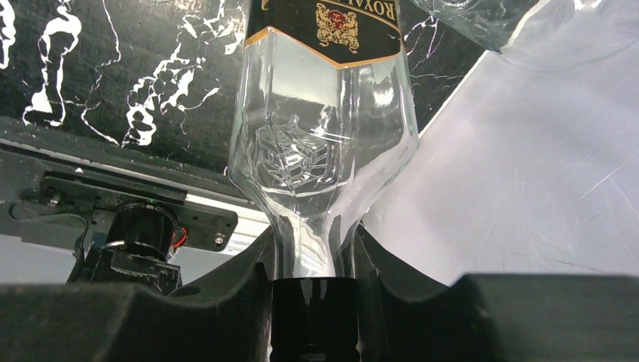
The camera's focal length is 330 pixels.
From the viewpoint, the wine bottle seen at (326, 139) is farther than pixel (295, 333) by approximately 0.8 in.
From the lens, pixel (544, 323) is about 1.2 in away.
The depth of pixel (324, 108) is 4.7 in.
The distance of pixel (544, 323) from the wine bottle seen at (326, 139) is about 3.7 in.
The distance from the camera to pixel (463, 158) is 14.0 in.
The distance between the lens and pixel (573, 100) is 10.7 in.
The nearer to the camera, of pixel (453, 277) and pixel (52, 35), is pixel (52, 35).
